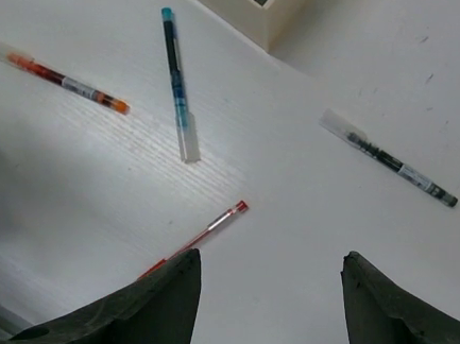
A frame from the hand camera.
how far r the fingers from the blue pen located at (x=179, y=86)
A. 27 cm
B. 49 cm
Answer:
A. 27 cm
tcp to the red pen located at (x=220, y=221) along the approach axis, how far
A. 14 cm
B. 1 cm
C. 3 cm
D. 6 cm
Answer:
A. 14 cm
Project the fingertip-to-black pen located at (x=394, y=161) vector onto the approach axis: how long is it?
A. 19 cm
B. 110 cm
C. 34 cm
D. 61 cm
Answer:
A. 19 cm
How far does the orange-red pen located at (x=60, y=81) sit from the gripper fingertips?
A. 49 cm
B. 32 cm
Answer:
B. 32 cm
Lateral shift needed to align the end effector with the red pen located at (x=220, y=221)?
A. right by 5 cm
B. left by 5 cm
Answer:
B. left by 5 cm
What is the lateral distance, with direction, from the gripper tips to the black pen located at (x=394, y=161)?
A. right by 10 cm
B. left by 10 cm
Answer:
A. right by 10 cm
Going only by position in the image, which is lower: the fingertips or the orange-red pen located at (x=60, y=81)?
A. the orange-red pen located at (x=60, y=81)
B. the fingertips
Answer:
B. the fingertips
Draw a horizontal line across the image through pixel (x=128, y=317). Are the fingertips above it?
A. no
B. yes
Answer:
B. yes
